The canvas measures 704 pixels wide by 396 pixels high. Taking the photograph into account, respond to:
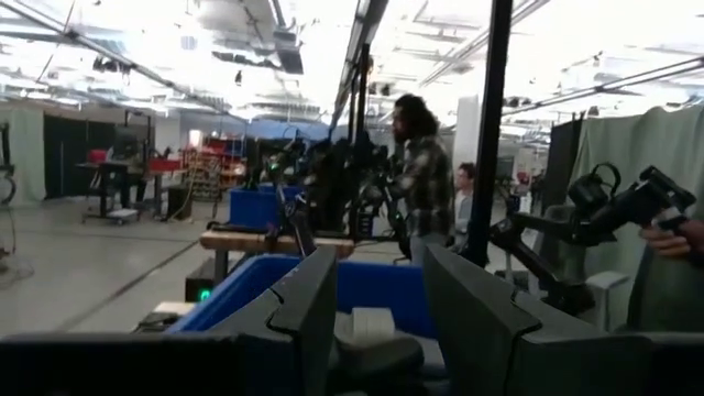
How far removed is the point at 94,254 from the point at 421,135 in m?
3.953

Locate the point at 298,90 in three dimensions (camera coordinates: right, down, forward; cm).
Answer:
(-93.7, -185.7, 599.8)

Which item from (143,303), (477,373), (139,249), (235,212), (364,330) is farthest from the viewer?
(139,249)

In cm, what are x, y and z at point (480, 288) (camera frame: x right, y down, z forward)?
(2.7, 1.9, 7.5)

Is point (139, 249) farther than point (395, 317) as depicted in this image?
Yes

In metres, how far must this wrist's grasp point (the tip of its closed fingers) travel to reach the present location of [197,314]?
0.432

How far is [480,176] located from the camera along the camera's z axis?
79.8cm

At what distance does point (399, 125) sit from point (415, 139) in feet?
0.413

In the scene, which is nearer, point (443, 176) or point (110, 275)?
point (443, 176)

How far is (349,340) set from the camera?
60.0 centimetres

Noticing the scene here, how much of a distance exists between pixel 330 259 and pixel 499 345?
0.044 metres

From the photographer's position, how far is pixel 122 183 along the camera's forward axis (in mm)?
5760

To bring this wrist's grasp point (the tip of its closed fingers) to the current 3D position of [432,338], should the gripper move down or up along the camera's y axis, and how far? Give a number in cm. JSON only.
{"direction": "down", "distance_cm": 25.3}

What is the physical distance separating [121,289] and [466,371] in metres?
3.812

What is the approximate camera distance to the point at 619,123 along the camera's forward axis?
280.3 cm

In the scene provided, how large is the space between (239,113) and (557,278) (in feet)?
19.539

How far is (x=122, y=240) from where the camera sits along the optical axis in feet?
15.381

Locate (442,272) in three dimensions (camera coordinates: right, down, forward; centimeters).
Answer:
(2.2, 1.7, 8.8)

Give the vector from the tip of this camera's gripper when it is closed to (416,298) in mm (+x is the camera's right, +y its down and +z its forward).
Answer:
(114, 176, 601)

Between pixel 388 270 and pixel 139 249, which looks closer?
pixel 388 270

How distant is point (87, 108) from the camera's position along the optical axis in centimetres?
572.7

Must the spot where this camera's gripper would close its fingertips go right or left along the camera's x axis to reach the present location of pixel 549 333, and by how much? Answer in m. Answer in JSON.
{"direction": "right", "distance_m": 0.022}

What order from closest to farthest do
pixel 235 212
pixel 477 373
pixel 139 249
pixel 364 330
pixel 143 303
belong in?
pixel 477 373 < pixel 364 330 < pixel 235 212 < pixel 143 303 < pixel 139 249

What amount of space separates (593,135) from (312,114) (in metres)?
4.295

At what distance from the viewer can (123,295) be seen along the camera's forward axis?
3072 mm

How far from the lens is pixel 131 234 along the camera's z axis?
16.308 feet

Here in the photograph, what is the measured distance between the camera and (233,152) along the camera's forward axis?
6.085 meters
